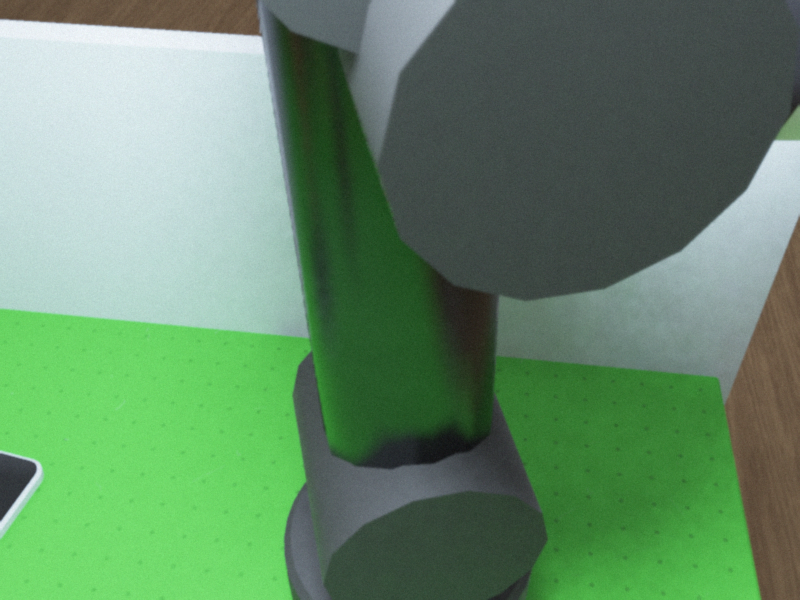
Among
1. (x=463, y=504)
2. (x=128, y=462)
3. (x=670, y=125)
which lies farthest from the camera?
(x=128, y=462)

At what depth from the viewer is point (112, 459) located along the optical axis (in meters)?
0.535

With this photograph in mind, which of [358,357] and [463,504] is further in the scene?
[463,504]

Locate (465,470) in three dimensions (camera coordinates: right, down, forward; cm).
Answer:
(2.7, 7.0, 35.8)

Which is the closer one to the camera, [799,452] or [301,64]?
[301,64]

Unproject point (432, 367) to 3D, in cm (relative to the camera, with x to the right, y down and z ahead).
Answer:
(1.2, 2.5, 31.9)

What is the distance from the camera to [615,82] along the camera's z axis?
7.63 inches

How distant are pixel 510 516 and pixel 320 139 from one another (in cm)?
19.2

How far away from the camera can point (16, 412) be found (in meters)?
0.562

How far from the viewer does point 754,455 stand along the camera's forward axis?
1648 millimetres

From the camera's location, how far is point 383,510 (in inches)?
13.76

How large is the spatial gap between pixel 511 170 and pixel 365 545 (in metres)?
0.209

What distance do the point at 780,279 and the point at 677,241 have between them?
6.453 feet

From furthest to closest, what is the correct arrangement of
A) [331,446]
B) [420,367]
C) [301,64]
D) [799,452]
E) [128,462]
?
[799,452]
[128,462]
[331,446]
[420,367]
[301,64]

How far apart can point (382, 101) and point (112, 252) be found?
434 mm

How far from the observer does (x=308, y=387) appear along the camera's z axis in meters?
0.422

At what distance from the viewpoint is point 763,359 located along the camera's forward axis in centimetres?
183.3

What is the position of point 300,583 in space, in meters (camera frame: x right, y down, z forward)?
(-0.050, 0.143, 0.437)

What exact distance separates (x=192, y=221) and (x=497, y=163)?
387 millimetres

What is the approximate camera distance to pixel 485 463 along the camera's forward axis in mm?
366

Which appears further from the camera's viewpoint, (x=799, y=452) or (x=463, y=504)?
(x=799, y=452)

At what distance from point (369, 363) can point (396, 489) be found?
0.064 metres

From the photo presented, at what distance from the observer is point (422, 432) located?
0.345 metres
